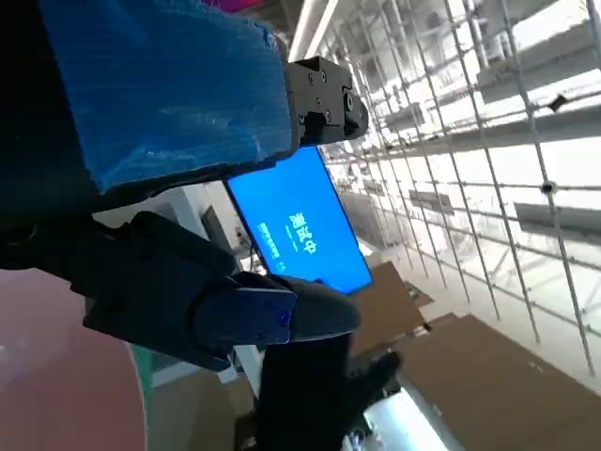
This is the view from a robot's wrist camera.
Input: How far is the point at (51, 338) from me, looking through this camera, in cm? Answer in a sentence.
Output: The point at (51, 338) appears at a camera distance of 28.8 cm.
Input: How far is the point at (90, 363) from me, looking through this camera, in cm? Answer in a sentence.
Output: The point at (90, 363) appears at a camera distance of 30.5 cm.
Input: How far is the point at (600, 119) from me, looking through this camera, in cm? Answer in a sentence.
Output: The point at (600, 119) appears at a camera distance of 224.1 cm.
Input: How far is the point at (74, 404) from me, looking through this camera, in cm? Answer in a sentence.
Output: The point at (74, 404) appears at a camera distance of 30.1 cm.
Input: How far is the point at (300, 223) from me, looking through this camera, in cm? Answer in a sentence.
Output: The point at (300, 223) appears at a camera distance of 134.6 cm.
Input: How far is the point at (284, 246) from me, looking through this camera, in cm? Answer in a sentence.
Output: The point at (284, 246) appears at a camera distance of 134.4 cm.
